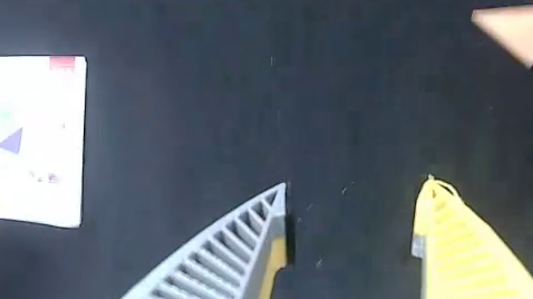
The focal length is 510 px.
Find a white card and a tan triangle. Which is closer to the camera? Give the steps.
White card: at (28, 141), depth ≈ 31.4 cm
Tan triangle: at (530, 25), depth ≈ 23.0 cm
Compare the depths: 23.0 < 31.4
Closer: tan triangle
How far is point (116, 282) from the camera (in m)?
0.30
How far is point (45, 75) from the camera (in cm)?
31.1
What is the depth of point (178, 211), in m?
0.29
